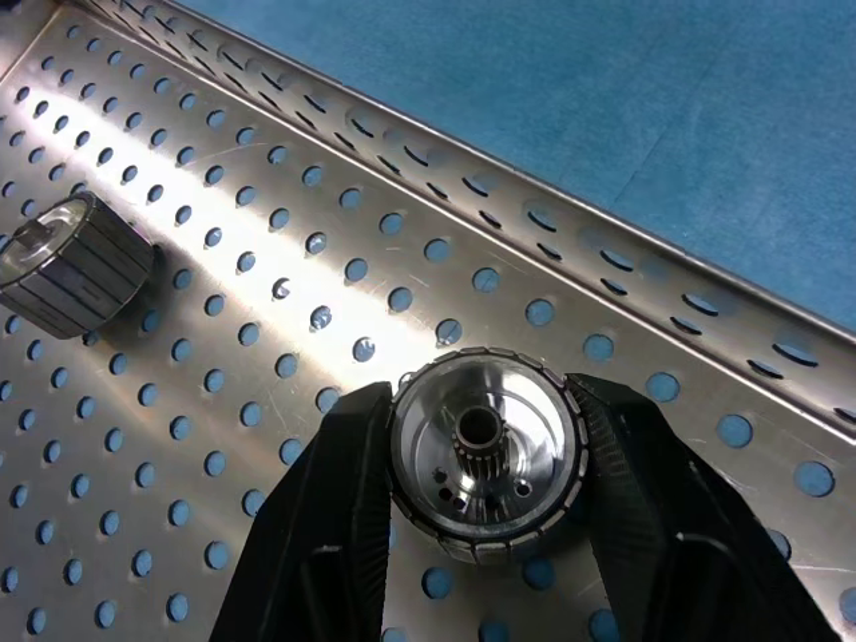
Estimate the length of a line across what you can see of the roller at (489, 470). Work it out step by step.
True span ≈ 3.7 cm
Edge pixels: (489, 349), (489, 555)
Apparent span = 555 − 349 = 206 px
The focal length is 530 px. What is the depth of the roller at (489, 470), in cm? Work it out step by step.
Depth = focal length × true span ÷ apparent span = 530 × 3.7 ÷ 206 = 9.5 cm
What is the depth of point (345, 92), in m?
0.155
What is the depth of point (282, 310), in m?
0.151
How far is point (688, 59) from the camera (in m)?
0.149
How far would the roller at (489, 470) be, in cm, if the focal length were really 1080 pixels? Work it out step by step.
Depth = focal length × true span ÷ apparent span = 1080 × 3.7 ÷ 206 = 19.4 cm
